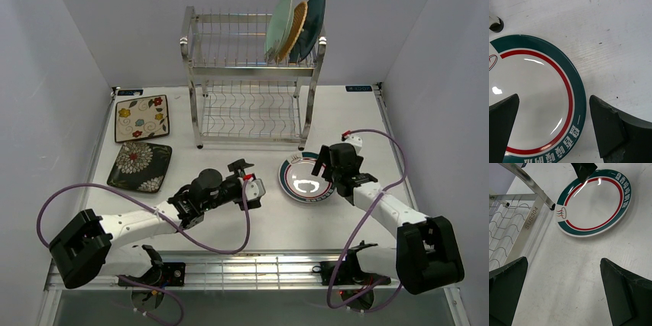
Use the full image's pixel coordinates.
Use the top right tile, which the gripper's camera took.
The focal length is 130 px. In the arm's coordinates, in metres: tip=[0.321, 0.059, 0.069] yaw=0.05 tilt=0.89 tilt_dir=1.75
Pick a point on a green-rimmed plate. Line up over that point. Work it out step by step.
Green-rimmed plate: at (528, 102)
Spot straight below the gripper: (560, 94)
Error right in the picture ≈ -0.049 m
Error up in the picture ≈ -0.013 m
Picture right, in the arm's axes = (cos(yaw), sin(yaw)) = (cos(0.05), sin(0.05)) = (0.999, 0.050)
Picture up, in the arm's axes = (-sin(yaw), cos(yaw)) = (-0.050, 0.999)
Move = error right × picture right + error up × picture up = -0.049 × (0.999, 0.050) + (-0.013) × (-0.050, 0.999) = (-0.048, -0.015) m
New position = tip + move = (0.321, 0.059) + (-0.048, -0.015) = (0.273, 0.044) m
Length of the move = √((-0.048)² + (-0.015)²) = 0.050 m
Already lined up (within 0.02 m)? 0.050 ≥ 0.02, so no
